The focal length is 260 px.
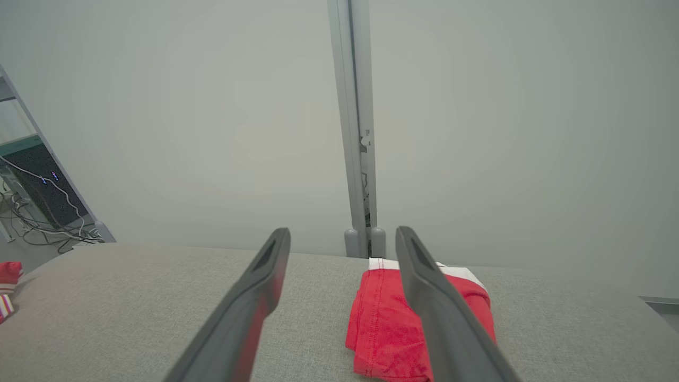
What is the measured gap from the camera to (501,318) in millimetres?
305

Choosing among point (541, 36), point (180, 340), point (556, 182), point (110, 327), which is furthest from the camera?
point (556, 182)

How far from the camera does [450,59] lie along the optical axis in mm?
436

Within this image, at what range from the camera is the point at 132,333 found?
13.32 inches

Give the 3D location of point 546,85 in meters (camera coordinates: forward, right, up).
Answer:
(0.431, 0.353, 0.217)

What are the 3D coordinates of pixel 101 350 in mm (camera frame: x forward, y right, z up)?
(316, -300, -175)

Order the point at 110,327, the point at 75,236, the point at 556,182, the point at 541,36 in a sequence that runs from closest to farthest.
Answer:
the point at 110,327
the point at 541,36
the point at 556,182
the point at 75,236

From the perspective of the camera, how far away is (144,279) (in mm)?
447

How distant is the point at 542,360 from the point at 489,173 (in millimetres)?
369

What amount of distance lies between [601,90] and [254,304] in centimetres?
61.4

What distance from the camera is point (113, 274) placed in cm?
47.7

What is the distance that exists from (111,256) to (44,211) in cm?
151.9

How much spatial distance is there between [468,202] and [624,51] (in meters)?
0.34

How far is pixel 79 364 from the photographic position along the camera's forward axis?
0.992 feet

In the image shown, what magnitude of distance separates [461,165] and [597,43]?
272 mm

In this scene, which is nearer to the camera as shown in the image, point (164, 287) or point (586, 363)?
point (586, 363)

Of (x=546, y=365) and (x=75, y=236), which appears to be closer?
(x=546, y=365)

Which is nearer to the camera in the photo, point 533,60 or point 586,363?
point 586,363

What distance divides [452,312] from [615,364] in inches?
12.97

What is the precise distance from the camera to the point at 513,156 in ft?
1.65

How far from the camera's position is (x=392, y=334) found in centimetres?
24.9

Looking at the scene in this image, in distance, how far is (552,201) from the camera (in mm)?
521

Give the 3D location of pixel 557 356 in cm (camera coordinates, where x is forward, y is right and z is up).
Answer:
(26.0, 22.5, -14.9)
